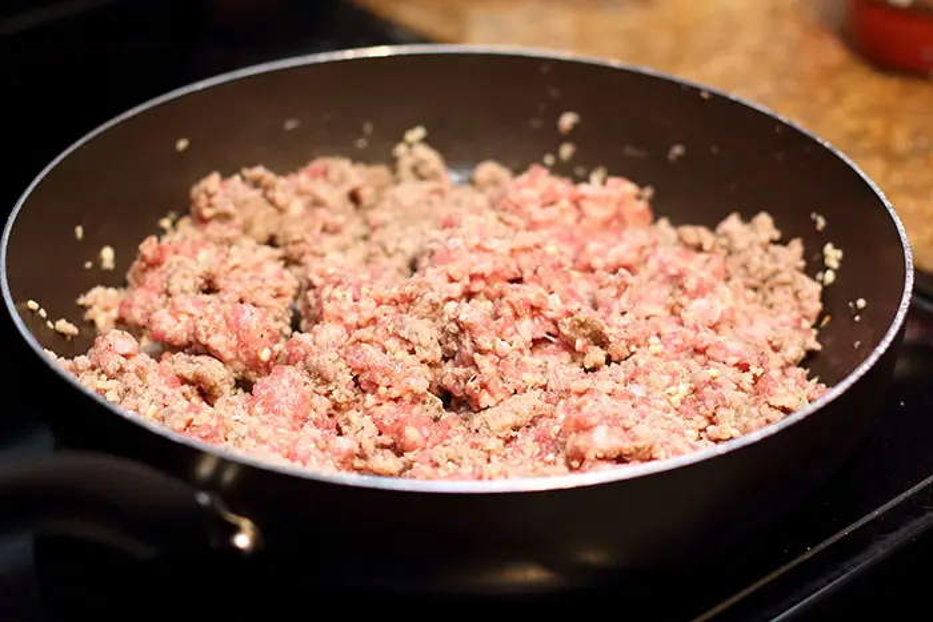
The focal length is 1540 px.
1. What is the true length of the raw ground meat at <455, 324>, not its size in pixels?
Probably 235 millimeters.
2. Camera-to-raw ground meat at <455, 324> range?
485 millimeters or so.
